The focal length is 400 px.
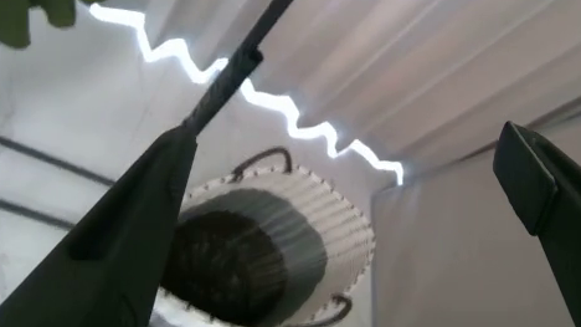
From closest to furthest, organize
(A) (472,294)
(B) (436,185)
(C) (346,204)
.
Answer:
(C) (346,204), (A) (472,294), (B) (436,185)

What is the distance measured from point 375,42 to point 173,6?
0.61m

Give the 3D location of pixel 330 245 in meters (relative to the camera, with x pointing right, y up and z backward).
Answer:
(0.104, -0.208, -1.037)

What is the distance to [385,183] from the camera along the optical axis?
1.73 metres

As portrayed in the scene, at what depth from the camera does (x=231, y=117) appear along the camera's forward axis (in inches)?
55.71

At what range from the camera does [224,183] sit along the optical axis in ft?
2.58

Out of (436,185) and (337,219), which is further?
(436,185)

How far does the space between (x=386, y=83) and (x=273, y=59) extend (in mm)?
387

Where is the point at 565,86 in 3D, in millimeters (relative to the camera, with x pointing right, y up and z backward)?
(849, 237, -1173)

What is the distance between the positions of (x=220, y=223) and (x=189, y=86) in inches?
20.14

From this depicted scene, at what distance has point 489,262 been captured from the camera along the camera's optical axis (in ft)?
3.84

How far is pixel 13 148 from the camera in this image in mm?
1016

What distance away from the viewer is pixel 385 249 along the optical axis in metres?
1.52

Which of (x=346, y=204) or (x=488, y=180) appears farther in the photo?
(x=488, y=180)

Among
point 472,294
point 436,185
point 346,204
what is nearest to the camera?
point 346,204

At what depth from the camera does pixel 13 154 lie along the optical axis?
3.322ft

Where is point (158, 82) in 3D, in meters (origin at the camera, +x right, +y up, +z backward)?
(-0.422, 0.260, -1.306)

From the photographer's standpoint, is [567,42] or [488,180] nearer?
[567,42]

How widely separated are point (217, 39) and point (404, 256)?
978 millimetres

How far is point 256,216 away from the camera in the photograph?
1107mm

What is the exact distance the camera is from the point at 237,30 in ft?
4.09

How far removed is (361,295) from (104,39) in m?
1.20

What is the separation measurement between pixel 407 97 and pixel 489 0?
414 mm
